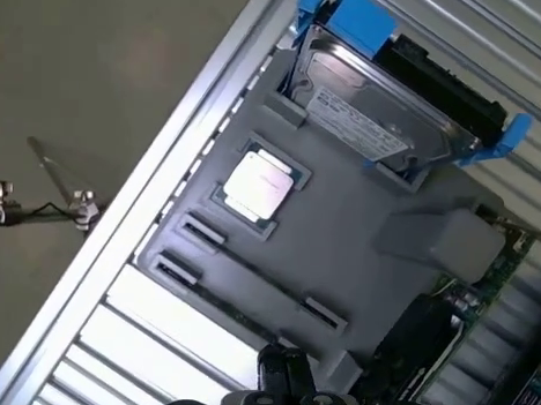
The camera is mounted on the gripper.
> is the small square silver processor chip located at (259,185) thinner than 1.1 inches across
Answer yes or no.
no
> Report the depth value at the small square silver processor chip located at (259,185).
13.3 inches
